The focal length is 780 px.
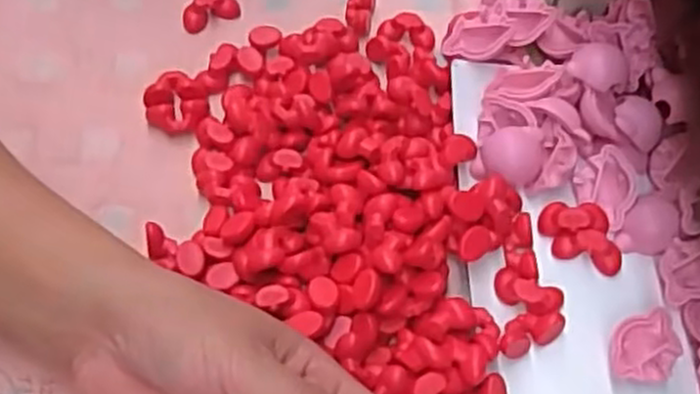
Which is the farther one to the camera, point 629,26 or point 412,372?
point 629,26

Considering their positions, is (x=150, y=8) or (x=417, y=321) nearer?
(x=417, y=321)

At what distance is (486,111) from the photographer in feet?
1.25

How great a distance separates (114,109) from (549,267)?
23.4cm

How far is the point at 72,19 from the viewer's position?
42.3 centimetres

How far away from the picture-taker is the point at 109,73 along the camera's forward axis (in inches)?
16.31

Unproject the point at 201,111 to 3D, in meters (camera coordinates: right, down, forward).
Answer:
(-0.075, -0.043, 0.397)

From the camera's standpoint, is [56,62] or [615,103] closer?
[615,103]

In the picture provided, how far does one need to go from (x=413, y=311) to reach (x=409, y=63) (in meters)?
0.14

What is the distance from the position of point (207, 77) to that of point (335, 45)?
0.07 metres

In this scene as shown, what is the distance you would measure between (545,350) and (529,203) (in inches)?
2.81

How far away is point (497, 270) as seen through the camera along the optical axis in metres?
0.36

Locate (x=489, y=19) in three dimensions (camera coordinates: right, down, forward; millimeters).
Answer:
(72, -92, 402)

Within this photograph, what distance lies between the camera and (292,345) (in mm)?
296

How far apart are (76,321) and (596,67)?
0.26 m

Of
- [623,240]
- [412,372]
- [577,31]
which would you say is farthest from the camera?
[577,31]

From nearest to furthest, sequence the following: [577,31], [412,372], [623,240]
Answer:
1. [412,372]
2. [623,240]
3. [577,31]

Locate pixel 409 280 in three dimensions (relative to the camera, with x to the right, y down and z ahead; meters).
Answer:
(0.027, 0.037, 0.349)

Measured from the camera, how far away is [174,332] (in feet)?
0.88

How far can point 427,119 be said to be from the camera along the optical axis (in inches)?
15.61

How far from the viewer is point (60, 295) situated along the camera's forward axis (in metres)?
0.29

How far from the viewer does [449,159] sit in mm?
370

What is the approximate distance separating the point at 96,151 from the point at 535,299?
8.95 inches
